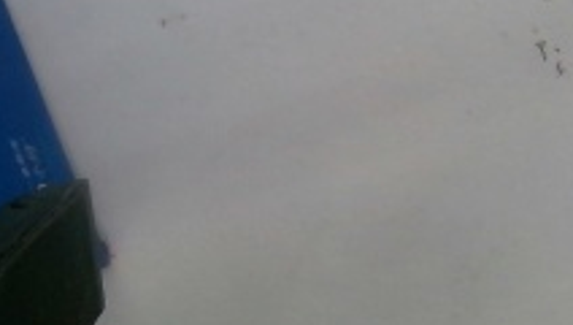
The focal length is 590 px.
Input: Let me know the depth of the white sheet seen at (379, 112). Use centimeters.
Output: approximately 22.5 cm
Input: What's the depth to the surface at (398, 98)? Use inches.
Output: approximately 8.8 in
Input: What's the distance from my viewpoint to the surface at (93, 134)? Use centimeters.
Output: approximately 23.3 cm
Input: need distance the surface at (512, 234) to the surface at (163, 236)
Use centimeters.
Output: approximately 13.6 cm
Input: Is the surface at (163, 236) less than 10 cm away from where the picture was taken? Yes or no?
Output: no
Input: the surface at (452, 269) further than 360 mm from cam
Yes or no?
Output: no
